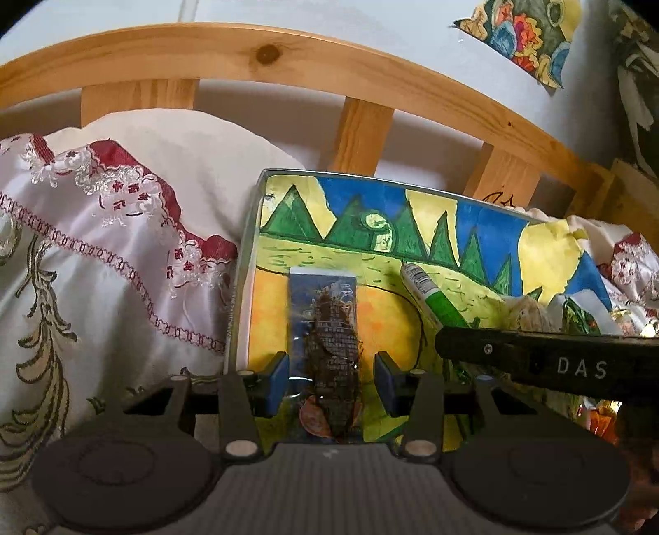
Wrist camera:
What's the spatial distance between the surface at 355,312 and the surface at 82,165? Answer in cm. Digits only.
20.3
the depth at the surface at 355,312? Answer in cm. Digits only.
19.3
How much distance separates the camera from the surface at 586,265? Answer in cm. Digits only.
25.4
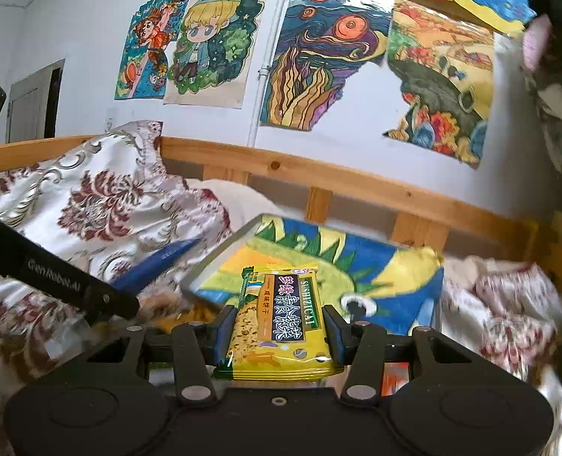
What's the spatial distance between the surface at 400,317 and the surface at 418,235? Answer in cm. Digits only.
23.0
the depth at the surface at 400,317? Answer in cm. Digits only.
35.9
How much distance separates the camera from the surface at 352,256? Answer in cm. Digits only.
48.3
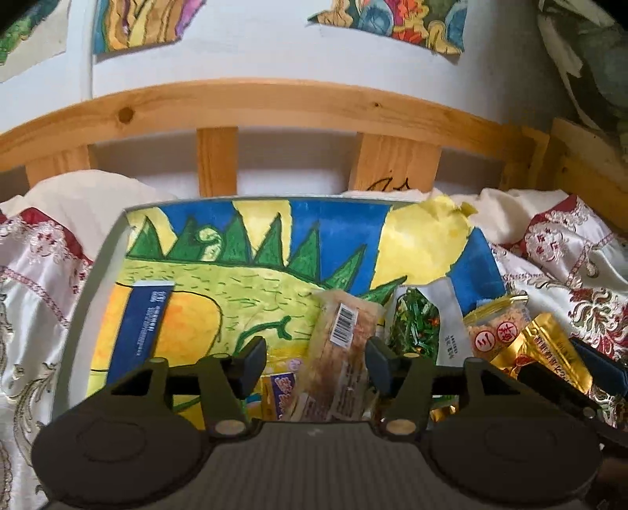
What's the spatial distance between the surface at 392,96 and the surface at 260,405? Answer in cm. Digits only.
33.4
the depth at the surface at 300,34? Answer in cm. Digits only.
27.4
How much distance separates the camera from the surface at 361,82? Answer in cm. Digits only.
32.6
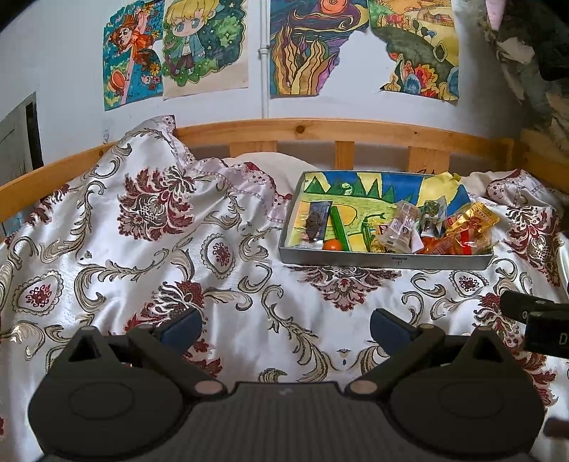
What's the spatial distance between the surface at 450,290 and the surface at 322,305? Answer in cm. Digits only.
18.2
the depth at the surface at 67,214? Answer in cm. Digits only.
30.7
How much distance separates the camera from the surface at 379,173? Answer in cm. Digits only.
54.1
